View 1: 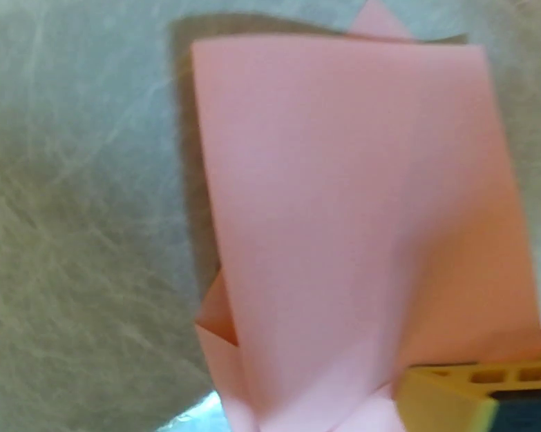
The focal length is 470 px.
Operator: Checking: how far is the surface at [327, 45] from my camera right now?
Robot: 11.2 cm
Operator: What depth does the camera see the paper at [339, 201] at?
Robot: 11.7 cm
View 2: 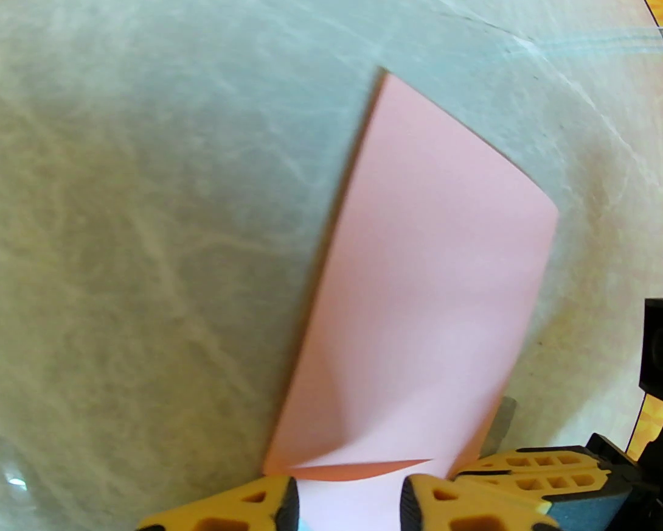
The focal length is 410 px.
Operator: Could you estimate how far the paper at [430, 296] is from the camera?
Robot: 11.1 cm
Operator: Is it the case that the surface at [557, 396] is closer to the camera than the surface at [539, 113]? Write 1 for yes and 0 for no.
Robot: 0
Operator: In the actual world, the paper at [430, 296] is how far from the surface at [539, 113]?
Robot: 8.9 cm
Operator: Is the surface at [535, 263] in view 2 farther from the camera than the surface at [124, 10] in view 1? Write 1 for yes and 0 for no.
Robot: 1
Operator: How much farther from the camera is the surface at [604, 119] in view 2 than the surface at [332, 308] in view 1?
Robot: 6.1 cm
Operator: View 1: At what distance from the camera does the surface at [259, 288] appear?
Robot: 10.8 cm
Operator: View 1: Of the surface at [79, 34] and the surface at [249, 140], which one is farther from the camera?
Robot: the surface at [249, 140]
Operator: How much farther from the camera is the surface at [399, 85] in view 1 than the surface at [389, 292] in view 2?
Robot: 2.1 cm
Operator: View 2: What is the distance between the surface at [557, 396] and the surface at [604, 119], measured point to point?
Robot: 15.7 cm
